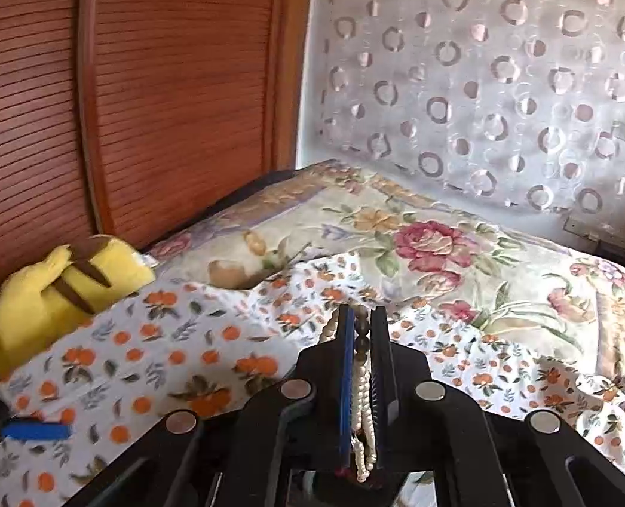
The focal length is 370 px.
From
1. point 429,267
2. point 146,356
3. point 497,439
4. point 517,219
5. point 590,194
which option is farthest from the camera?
point 517,219

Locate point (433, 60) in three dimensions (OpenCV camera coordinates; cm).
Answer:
(62.5, -103.1, 169.7)

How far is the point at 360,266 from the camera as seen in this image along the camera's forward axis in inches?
39.01

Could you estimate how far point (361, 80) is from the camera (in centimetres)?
197.6

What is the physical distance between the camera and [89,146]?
0.752 metres

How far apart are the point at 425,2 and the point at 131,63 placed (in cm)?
157.9

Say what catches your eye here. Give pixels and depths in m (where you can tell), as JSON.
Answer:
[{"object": "pearl necklace", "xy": [362, 398]}, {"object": "wooden wardrobe", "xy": [66, 93], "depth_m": 0.665}]

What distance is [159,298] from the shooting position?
0.454m

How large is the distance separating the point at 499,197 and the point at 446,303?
1.276 meters

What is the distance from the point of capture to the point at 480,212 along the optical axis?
6.345 ft

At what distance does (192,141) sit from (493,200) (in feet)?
5.257

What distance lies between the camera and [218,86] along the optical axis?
1.039 metres

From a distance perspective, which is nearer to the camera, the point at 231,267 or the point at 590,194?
the point at 231,267

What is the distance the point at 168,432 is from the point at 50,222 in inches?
37.10

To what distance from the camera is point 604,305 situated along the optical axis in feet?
2.727

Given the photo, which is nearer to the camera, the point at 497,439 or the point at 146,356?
the point at 497,439

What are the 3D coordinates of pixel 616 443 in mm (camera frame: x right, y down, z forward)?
(530, 367, 430)

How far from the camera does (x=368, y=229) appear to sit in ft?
3.796
